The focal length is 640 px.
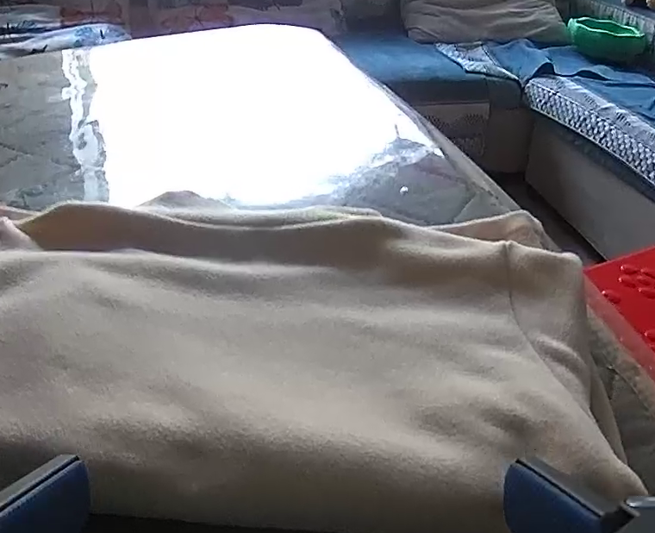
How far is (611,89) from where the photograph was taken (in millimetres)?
1619

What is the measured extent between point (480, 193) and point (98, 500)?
263 mm

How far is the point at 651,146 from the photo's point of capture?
4.342 ft

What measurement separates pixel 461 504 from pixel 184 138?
31.2 cm

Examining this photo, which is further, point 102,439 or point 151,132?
point 151,132

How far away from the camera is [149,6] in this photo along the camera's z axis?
185.7 centimetres

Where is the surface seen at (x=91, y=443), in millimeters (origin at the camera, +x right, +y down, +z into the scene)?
(-63, 47, 160)

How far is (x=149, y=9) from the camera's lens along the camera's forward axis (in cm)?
185.8

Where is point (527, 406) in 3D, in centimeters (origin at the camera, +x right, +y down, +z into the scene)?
(5.8, 4.0, 17.6)

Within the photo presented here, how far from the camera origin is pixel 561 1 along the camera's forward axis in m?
2.217

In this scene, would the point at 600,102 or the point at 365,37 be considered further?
the point at 365,37

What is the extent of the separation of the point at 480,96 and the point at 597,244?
509mm

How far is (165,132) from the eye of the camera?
1.348 ft

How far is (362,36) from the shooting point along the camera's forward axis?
6.525ft

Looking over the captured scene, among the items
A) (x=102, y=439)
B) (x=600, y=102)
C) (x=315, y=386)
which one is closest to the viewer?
(x=102, y=439)

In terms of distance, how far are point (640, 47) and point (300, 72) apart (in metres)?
1.766

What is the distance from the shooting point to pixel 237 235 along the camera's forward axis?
26.1 cm

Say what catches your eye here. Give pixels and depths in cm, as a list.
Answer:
- folded sweater (245, 348): 20.2 cm
